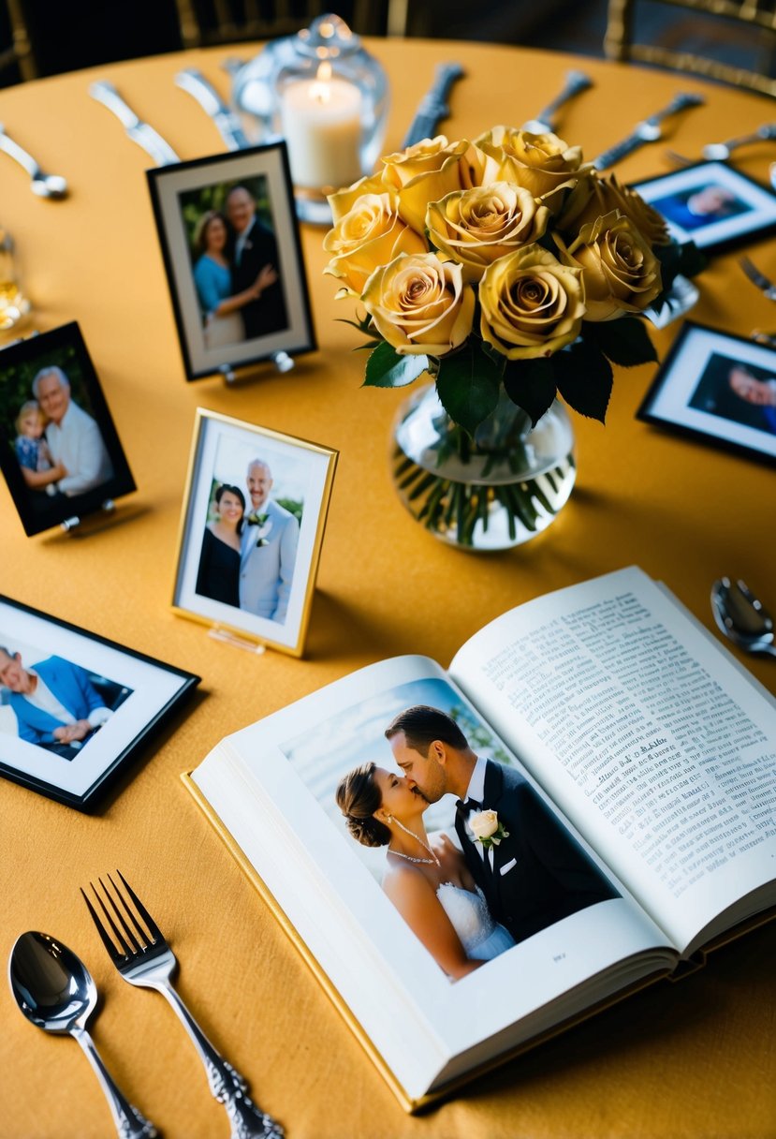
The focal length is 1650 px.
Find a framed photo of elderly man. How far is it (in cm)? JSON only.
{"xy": [253, 531], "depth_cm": 107.1}
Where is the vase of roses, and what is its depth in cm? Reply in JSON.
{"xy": [497, 318], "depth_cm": 94.5}
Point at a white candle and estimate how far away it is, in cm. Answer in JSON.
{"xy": [322, 131], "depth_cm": 135.4}
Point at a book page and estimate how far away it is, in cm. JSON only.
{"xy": [355, 902], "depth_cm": 92.5}
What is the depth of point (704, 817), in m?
0.961
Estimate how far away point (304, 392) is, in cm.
126.3
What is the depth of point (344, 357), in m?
1.293
